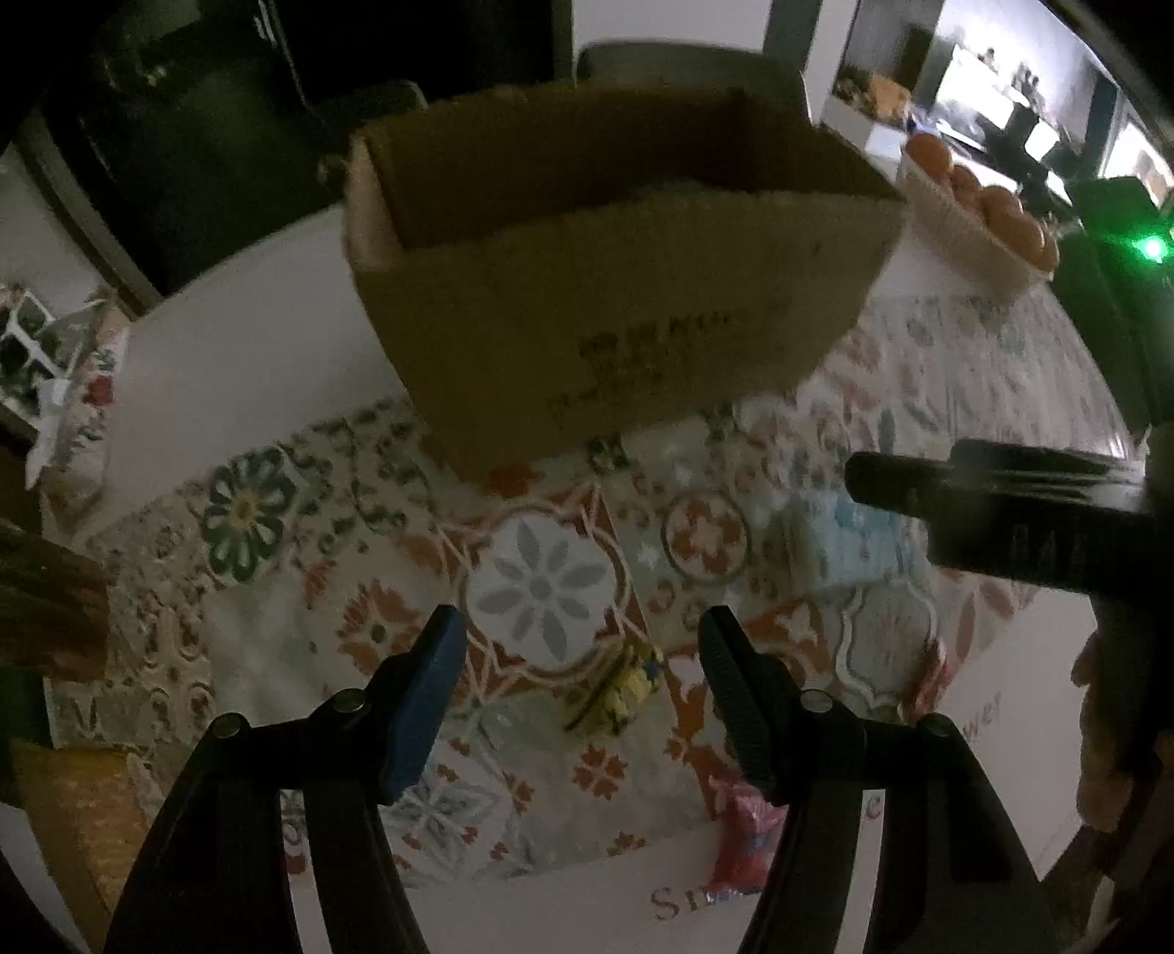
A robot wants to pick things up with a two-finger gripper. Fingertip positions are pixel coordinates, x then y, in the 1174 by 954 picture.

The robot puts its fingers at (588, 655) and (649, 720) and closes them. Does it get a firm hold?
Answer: Yes

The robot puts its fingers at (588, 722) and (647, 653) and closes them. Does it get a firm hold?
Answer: No

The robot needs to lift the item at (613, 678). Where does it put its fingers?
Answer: [[586, 658], [648, 721]]

